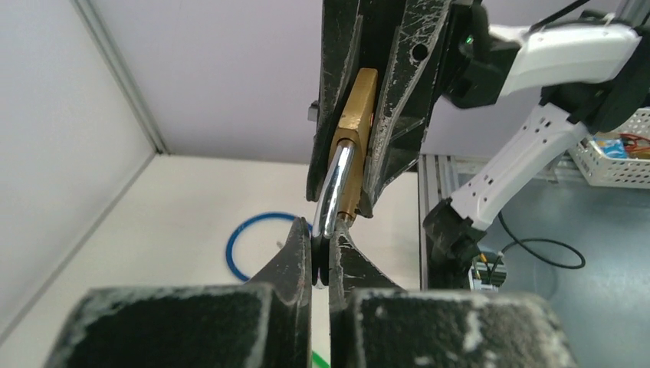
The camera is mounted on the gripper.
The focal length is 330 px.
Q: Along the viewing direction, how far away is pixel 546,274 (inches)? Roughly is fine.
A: 23
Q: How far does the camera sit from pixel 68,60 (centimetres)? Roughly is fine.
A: 67
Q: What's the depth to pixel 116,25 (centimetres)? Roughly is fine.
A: 72
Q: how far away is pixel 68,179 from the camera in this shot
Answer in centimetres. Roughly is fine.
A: 69
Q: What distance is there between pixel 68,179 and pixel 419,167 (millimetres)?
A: 783
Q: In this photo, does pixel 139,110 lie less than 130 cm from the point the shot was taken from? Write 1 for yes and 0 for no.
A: 1
